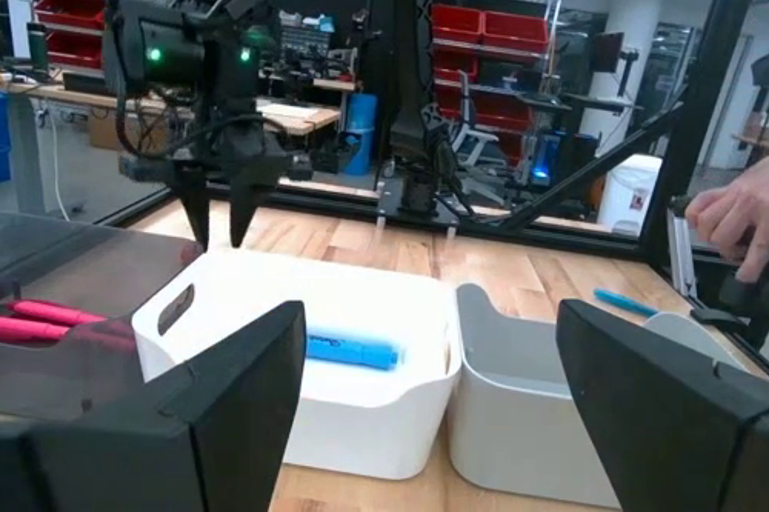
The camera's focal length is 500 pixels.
If I poke the left side of the red marker located at (x=37, y=309), as seen in the image, does it move closer to the slim blue plastic marker located at (x=328, y=348)?
yes
Which way in the image would the slim blue plastic marker located at (x=328, y=348) need to slide to cover the red marker located at (x=37, y=309), left or right?
left
